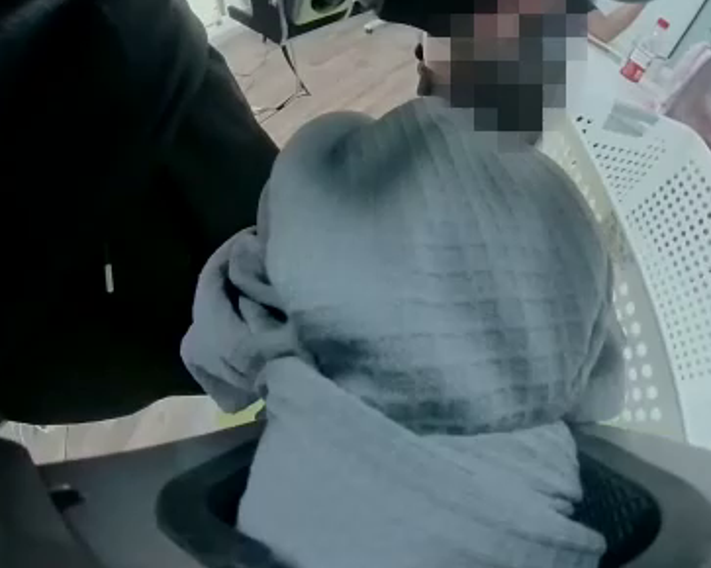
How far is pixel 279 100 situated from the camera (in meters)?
1.602

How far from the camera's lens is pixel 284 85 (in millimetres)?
1637

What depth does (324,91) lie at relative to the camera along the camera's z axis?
1613 millimetres

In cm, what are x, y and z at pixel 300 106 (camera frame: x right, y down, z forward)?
(-35.3, -100.9, 157.7)

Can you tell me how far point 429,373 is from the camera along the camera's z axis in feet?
0.213

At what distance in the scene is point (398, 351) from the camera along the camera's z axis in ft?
0.222

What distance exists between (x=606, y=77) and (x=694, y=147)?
0.584m

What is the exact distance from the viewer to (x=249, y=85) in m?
1.665

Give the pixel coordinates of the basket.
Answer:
(710, 269)

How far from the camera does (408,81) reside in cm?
160.7

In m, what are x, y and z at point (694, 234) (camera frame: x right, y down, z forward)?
(0.398, -0.057, 0.205)

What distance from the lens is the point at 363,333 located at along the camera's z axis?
0.232 feet

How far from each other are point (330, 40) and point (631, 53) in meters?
2.002
